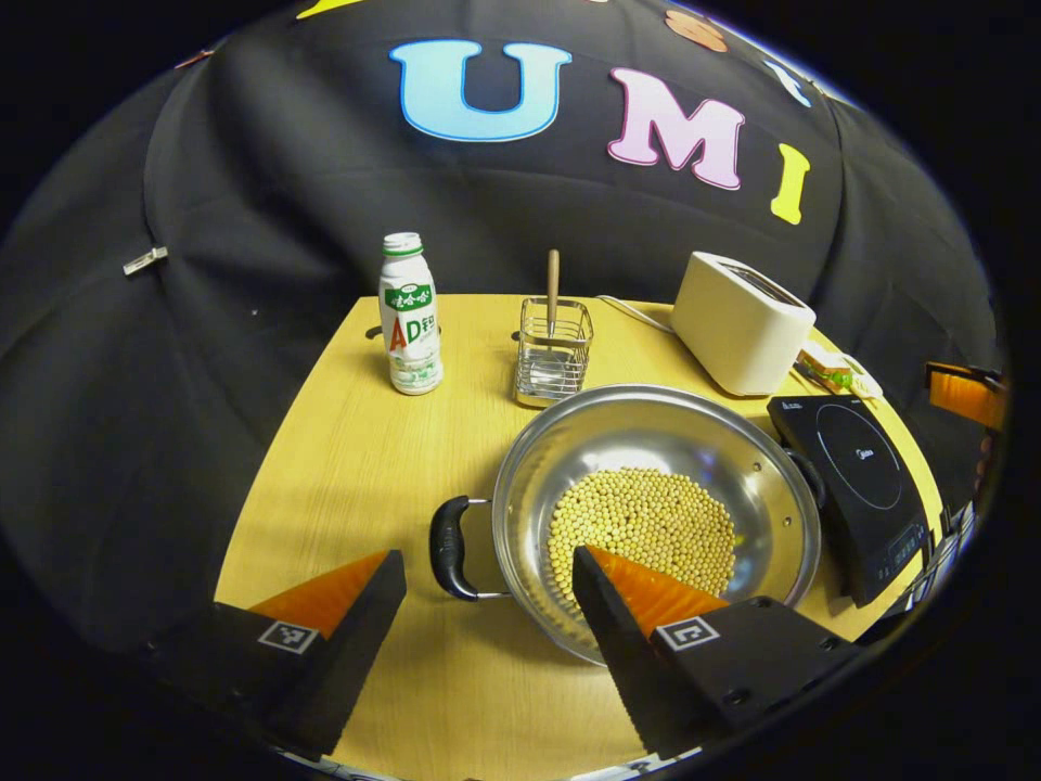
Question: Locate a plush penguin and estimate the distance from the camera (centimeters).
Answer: plush penguin not found

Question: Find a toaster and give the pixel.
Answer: (741, 322)

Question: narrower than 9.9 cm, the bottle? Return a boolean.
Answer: true

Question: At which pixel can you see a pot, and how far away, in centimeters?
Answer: (654, 510), 26.8 cm

